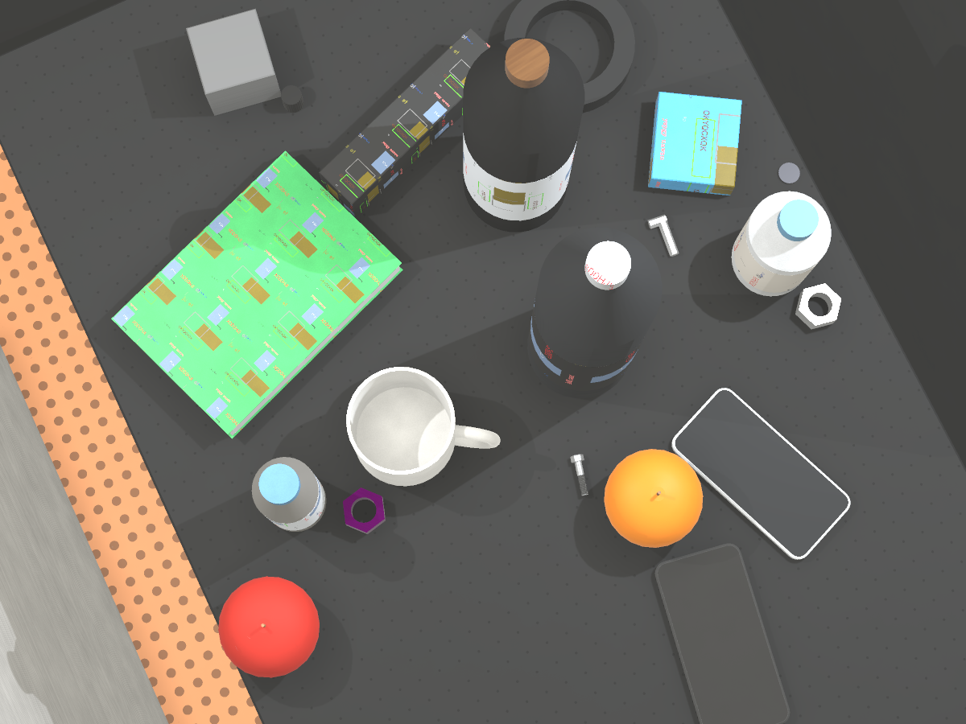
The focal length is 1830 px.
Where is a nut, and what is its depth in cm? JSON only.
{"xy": [358, 497], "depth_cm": 148.8}
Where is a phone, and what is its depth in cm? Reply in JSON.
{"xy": [721, 638], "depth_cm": 148.0}
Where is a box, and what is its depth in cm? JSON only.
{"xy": [695, 143], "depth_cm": 152.9}
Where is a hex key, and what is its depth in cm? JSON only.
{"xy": [665, 233], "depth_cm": 153.8}
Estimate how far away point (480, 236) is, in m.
1.543
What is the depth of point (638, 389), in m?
1.522
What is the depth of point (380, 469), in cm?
142.2
